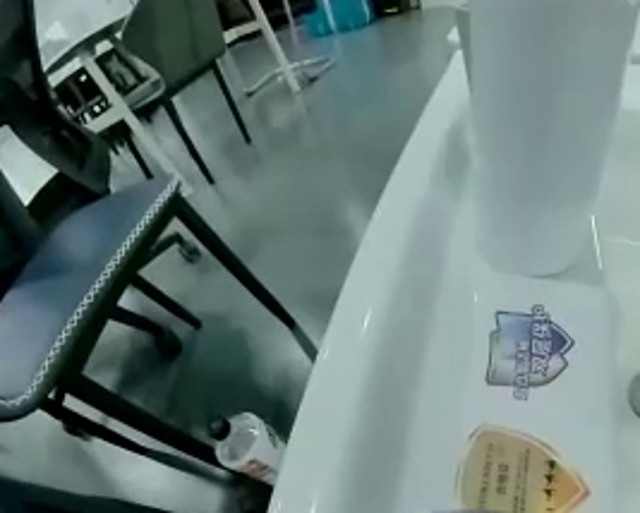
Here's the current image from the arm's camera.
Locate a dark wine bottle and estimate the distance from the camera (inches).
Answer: There isn't a dark wine bottle in this view.
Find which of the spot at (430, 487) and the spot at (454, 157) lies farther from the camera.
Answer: the spot at (454, 157)
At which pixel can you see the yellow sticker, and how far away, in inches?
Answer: (523, 478), 3.6 inches
